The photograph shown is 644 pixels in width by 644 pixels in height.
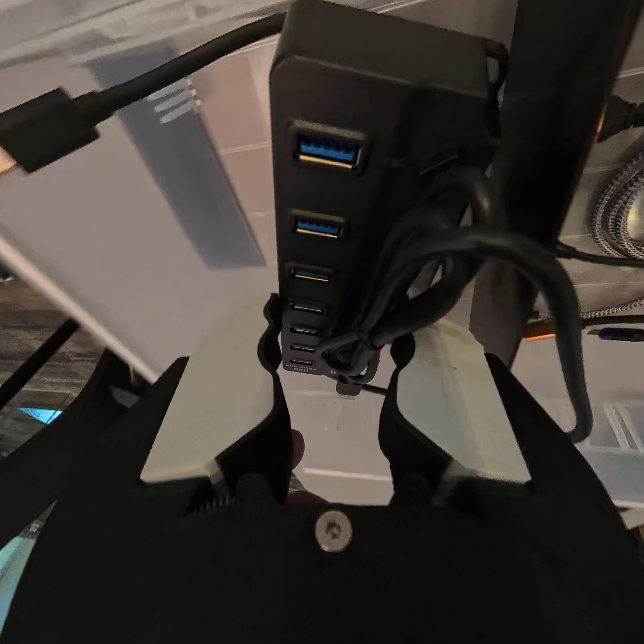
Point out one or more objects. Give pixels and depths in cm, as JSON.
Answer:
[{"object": "long black multi-port USB hub", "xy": [349, 173], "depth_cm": 7.2}]

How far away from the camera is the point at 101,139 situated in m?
0.164

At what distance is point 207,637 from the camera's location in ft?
0.132

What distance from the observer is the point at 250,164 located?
158 mm

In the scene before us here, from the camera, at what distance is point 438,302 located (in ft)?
0.235

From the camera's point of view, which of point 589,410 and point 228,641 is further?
point 589,410

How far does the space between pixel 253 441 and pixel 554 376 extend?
250 mm

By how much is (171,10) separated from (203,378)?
134 millimetres

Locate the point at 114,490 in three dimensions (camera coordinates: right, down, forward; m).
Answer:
(-0.039, 0.032, 0.061)

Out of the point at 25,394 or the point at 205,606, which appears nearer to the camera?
the point at 205,606

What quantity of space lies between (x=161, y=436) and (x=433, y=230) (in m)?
0.075

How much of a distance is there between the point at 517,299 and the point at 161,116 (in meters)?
0.177

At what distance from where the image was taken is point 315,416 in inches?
8.23

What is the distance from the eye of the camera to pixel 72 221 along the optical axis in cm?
21.0

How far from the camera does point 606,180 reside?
13.1cm

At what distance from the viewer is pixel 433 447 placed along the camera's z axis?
0.064 meters

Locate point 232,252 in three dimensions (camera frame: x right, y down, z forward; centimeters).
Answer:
(-5.8, -4.6, 20.5)

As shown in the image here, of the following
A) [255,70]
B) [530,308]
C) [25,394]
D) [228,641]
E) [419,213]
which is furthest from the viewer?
[25,394]
